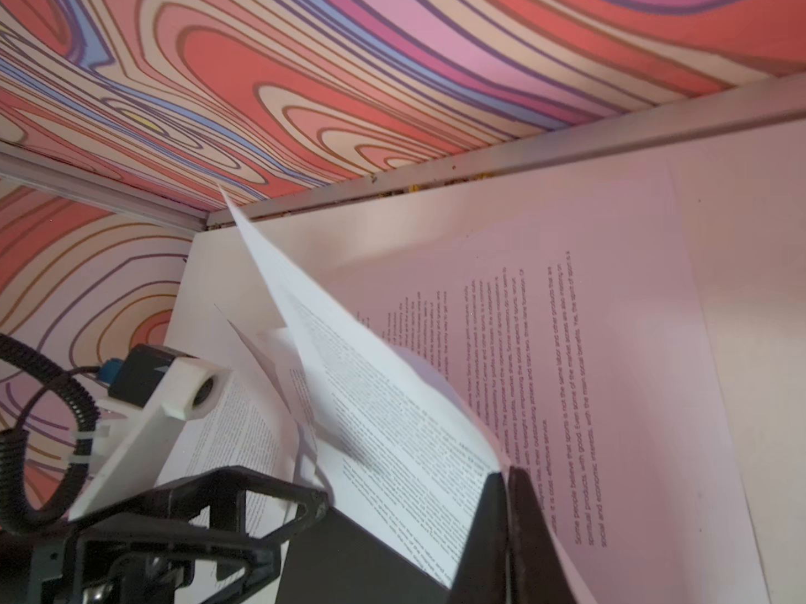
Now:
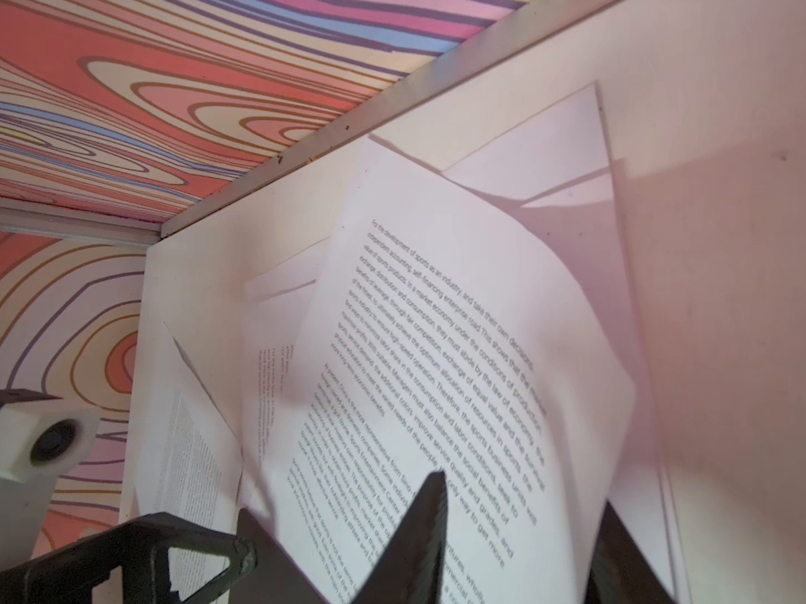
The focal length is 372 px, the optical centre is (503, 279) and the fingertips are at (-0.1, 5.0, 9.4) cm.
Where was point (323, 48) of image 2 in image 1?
[450, 104]
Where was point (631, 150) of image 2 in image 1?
[706, 241]
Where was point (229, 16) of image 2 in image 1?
[379, 64]
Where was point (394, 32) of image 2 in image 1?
[520, 109]
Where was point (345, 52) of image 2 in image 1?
[468, 111]
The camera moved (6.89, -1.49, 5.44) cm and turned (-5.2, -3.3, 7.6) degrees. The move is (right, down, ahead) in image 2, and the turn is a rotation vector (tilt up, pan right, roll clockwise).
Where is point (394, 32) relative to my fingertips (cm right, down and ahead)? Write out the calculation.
Match in image 1: (520, 109)
Lens distortion: small
Corrected for the turn = (520, 109) rotated by (5.2, 3.3, -7.6) degrees = (517, 64)
Disparity in x = 517 - 394 = 123 px
Pixels from centre = 517 - 503 = 14 px
Depth = (focal length * move right - pixels from centre * move ahead) / disparity = (372 * 6.89 - 14 * 5.44) / 123 = (2563.08 - 76.16) / 123 = 2486.92 / 123 = 20.2 cm
Right of the camera ~ -5.9 cm
Down from the camera ~ -12.6 cm
Offset = (right, down, depth) - fingertips = (-5.9, -12.6, 20.2) - (-0.1, 5.0, 9.4) = (-5.8, -17.6, 10.8) cm
Between the fingers? no
